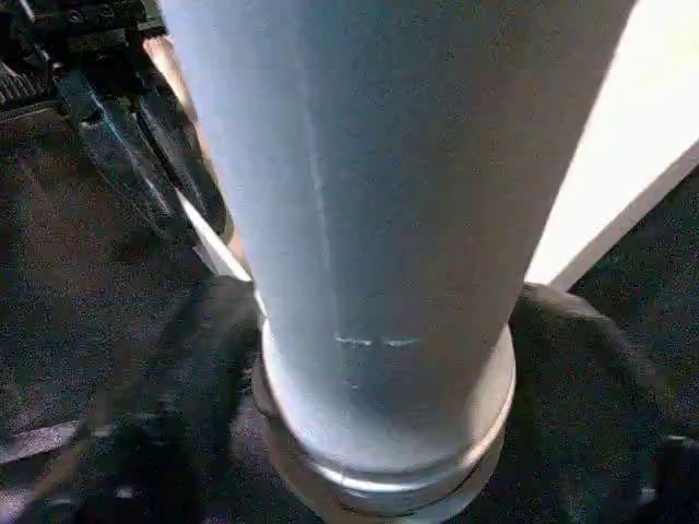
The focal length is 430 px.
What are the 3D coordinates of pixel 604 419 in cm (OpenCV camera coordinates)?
(3.8, 2.3, 6.4)

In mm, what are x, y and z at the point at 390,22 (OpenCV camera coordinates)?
(3, -18, 32)

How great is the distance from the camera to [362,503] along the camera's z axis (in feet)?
0.26

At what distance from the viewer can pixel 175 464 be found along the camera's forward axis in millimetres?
61

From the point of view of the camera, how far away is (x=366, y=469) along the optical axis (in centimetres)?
7.7

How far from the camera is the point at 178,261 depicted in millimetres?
190

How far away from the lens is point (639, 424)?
0.199 ft

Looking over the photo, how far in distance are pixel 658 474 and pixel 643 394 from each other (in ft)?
0.04

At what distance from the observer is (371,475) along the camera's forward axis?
0.08 m

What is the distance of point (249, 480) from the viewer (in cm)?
13.5

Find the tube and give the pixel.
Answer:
(371,218)

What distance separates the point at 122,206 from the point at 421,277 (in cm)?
20.3

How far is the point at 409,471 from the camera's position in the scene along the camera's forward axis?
0.08 m

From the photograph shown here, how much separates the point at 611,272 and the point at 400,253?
16.6 centimetres
